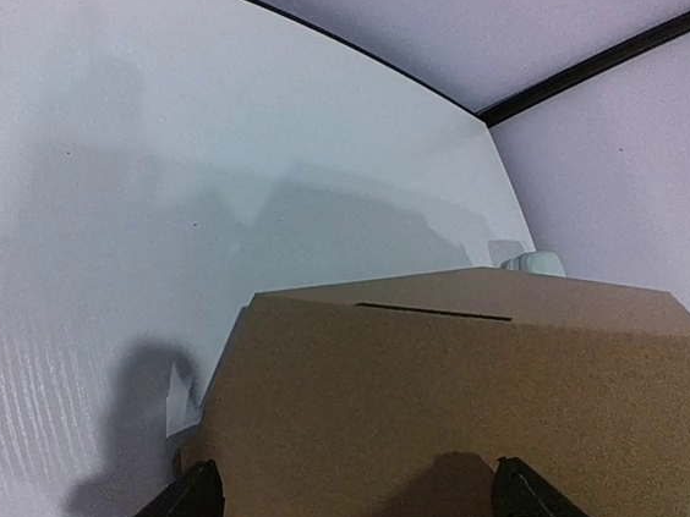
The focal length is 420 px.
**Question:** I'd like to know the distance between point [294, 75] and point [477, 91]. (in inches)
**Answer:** roughly 19 in

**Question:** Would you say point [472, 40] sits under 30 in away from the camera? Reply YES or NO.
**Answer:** YES.

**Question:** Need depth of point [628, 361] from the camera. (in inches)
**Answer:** 4 in, roughly.

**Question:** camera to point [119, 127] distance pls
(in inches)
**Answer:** Point [119, 127] sits about 8 in away.

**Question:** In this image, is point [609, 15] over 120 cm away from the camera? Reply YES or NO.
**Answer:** NO.

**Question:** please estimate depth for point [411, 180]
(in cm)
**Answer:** About 44 cm.

